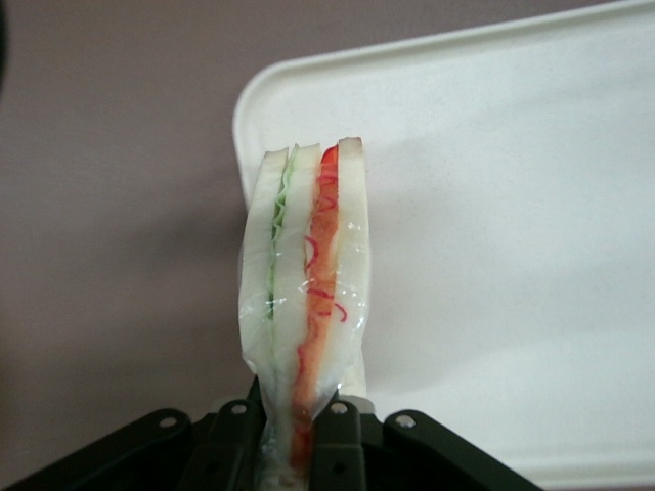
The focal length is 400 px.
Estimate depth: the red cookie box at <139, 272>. I'd need a view that shows the red cookie box, and this one doesn't.
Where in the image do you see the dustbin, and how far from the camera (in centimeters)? I can't tell, because I don't see any dustbin.
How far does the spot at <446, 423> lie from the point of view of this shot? About 25.4 cm
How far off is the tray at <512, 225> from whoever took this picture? About 22.4 cm
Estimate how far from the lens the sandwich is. About 12.1 cm
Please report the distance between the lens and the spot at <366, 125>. About 21.8 cm
